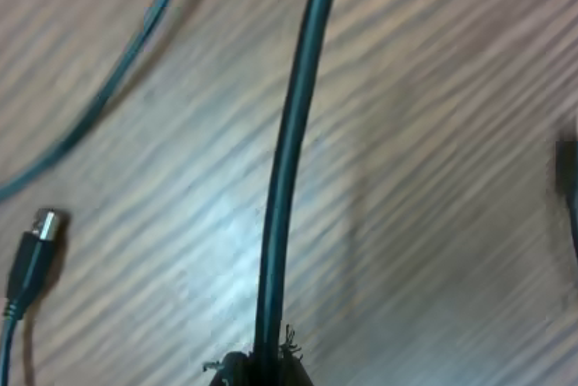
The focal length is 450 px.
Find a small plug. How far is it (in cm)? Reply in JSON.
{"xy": [36, 249], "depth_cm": 19.1}
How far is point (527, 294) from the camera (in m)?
0.180
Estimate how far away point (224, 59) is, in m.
0.193
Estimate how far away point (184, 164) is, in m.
0.194
